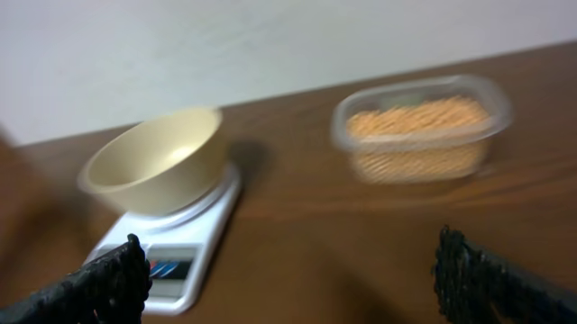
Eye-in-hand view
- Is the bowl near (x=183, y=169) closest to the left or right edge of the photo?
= left
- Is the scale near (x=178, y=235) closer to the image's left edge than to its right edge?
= yes
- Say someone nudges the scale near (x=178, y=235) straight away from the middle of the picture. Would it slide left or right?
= left
